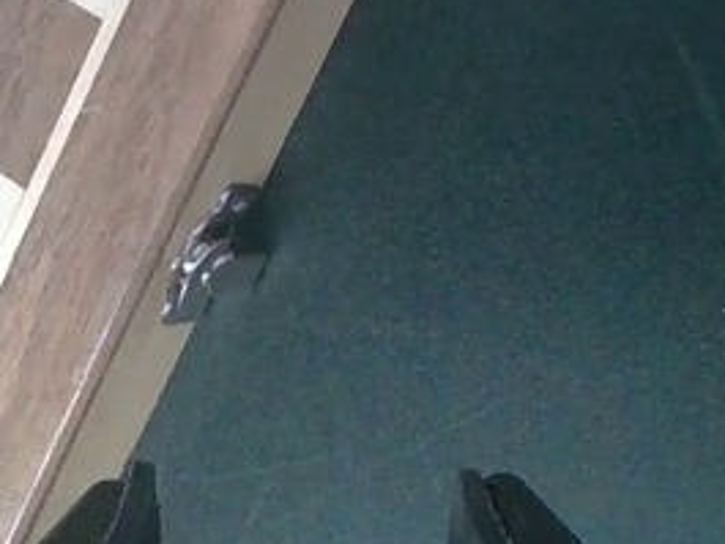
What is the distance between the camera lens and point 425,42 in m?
0.169

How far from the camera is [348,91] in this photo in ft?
0.572

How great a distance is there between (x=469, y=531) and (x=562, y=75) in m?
0.089

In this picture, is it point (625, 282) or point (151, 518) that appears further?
point (625, 282)

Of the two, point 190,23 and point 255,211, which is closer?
point 190,23

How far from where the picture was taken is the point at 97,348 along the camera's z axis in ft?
0.544

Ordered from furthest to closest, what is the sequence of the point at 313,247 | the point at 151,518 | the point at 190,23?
the point at 313,247
the point at 190,23
the point at 151,518

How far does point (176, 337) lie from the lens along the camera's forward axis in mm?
183

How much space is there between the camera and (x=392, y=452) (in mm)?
174

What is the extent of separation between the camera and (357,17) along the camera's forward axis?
0.569 feet

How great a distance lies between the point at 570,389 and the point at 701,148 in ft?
0.131

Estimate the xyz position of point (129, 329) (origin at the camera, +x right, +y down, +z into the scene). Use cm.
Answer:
(-3.7, 0.9, 16.8)

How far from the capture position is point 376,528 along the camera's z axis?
0.176 m

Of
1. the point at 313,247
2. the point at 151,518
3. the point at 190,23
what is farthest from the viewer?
the point at 313,247

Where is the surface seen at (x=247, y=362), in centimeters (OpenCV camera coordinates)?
(-2.0, 1.5, 18.3)

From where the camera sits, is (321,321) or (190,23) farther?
(321,321)

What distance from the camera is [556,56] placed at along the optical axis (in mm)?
162

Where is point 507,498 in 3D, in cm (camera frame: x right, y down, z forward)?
(1.1, 1.8, 8.7)

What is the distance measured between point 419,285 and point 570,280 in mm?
23

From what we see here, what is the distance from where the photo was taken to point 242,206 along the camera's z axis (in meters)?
0.176

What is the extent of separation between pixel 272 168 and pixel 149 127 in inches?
1.04

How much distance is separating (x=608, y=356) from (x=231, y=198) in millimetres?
62

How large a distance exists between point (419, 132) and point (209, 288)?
1.66 inches
